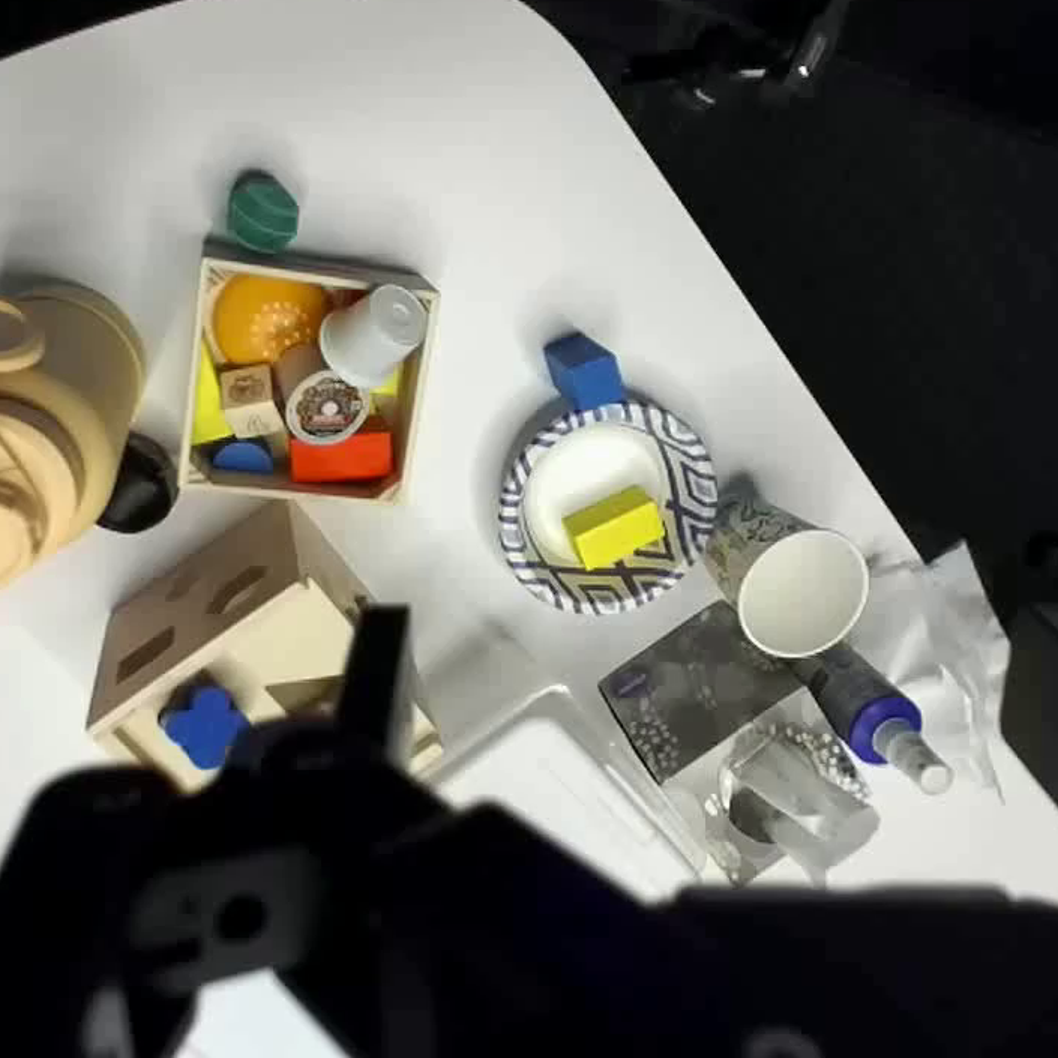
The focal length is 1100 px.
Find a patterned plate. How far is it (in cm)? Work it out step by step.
Pixel: (580, 590)
Edge pixels: (498, 535), (716, 485)
Size in pixels = sqrt((716 - 498)^2 + (535 - 485)^2) = 224 px
Actual size ≈ 15.7 cm
Depth = focal length * actual size / size in pixels = 1100 * 15.7 / 224 = 77.1 cm
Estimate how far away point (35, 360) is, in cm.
44.7
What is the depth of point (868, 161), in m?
1.534
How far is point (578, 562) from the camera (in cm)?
74.9
